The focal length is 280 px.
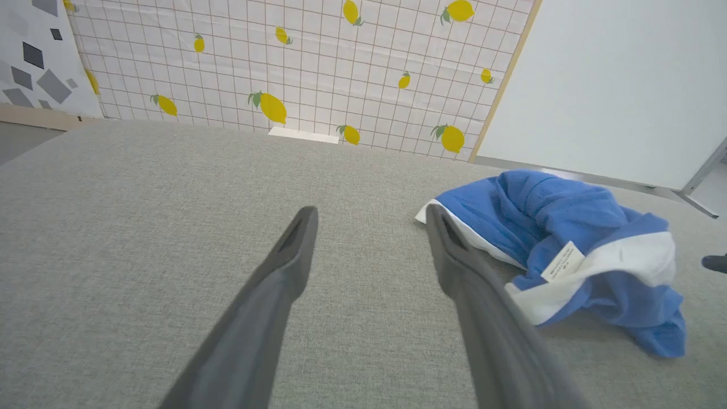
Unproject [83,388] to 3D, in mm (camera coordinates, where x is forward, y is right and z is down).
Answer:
(136, -146, 103)

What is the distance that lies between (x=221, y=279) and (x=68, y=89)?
1121 mm

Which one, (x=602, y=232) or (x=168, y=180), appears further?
(x=168, y=180)

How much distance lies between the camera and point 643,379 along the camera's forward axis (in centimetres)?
18.4

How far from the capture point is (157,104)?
0.87 metres

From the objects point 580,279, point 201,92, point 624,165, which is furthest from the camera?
point 624,165

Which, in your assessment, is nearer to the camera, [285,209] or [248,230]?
[248,230]

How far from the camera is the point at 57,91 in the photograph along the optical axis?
847 mm

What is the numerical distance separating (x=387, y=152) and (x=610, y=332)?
31.1cm

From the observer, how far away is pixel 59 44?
2.490ft

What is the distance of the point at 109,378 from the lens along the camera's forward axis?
14.2 centimetres

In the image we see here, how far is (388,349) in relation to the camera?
0.18 m

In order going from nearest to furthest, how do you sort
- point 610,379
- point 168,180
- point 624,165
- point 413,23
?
point 610,379
point 168,180
point 413,23
point 624,165

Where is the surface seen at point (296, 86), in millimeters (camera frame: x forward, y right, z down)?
(833, -191, -321)

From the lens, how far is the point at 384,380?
0.533 ft

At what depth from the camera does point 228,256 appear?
0.21 metres

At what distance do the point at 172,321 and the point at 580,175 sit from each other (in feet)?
4.79

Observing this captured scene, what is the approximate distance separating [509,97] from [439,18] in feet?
1.48

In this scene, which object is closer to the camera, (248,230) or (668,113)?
(248,230)

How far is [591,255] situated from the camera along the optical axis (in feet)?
0.53

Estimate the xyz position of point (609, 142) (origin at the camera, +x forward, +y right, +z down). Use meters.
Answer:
(1.107, 1.024, -0.211)

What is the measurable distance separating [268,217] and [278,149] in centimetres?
14.1

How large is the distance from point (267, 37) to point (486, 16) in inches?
23.17
